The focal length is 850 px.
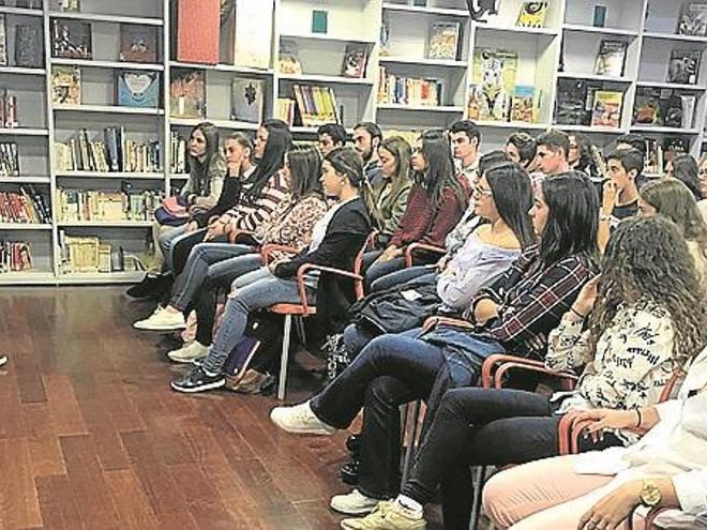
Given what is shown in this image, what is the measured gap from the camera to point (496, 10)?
6516 millimetres

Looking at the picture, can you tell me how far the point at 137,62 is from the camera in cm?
592

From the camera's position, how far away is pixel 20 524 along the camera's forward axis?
2.80 m

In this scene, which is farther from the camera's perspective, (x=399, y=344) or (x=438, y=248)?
(x=438, y=248)

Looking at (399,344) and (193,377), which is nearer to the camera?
(399,344)

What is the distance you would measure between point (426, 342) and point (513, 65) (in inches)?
178

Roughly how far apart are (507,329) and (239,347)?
169 cm

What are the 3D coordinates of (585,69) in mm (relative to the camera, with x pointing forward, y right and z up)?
(7094, 1938, 1638)

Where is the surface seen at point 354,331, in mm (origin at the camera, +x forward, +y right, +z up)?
(3438, 2, -268)

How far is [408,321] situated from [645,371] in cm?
121

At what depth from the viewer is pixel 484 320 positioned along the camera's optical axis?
2.96 metres

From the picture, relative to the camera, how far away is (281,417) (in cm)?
317

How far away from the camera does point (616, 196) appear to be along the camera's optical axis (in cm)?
473

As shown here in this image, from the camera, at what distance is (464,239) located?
4139 millimetres

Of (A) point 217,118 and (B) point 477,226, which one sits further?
(A) point 217,118

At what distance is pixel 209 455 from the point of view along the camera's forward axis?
3.39 m

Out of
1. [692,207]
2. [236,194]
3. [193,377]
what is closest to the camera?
[692,207]

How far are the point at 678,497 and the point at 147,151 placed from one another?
16.5 feet

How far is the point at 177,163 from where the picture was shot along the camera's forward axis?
616 cm

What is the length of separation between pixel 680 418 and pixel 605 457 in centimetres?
23

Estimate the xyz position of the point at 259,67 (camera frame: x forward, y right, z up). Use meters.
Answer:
(6.09, -0.67, 1.40)

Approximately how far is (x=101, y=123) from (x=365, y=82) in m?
1.94

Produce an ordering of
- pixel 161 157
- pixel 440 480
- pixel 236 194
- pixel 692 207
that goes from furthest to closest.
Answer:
1. pixel 161 157
2. pixel 236 194
3. pixel 692 207
4. pixel 440 480
